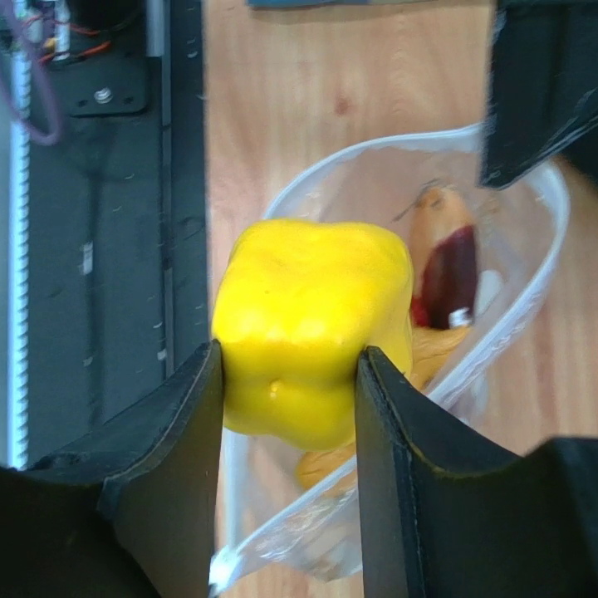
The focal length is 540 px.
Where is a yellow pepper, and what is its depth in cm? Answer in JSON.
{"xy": [312, 301], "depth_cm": 14.1}
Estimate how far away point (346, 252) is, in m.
0.158
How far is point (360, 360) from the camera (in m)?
0.132
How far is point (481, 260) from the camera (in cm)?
27.8
